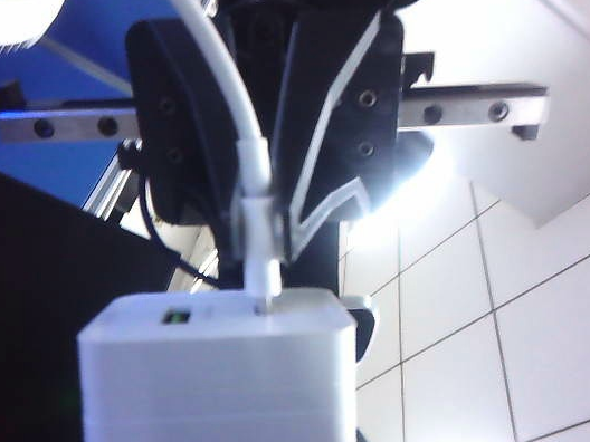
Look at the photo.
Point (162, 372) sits 8 centimetres from the camera.
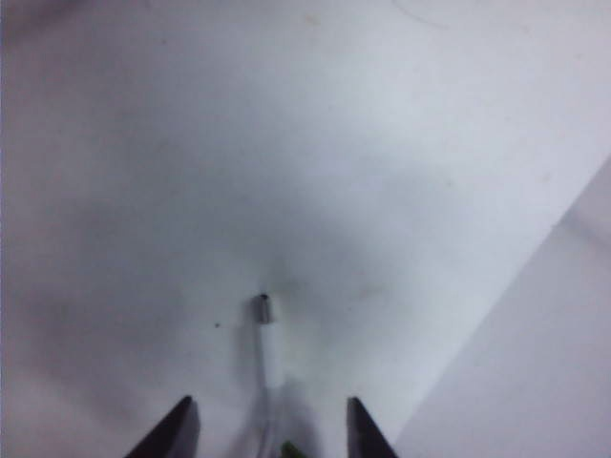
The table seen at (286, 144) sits 11 centimetres from the camera.
